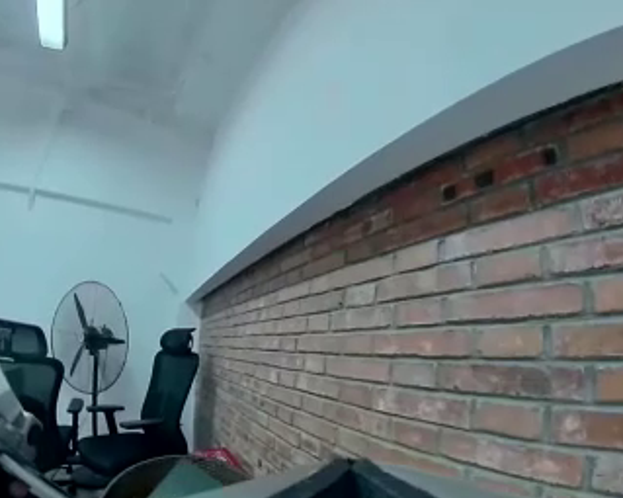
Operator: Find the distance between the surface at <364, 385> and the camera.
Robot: approximately 59.7 centimeters
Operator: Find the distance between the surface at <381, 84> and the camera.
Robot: approximately 60.2 centimeters
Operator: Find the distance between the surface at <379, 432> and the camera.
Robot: approximately 51.3 centimeters
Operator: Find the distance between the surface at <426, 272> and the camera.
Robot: approximately 54.1 centimeters
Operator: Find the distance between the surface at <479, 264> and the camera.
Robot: approximately 44.7 centimeters
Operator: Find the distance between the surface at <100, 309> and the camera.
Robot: approximately 188.3 centimeters
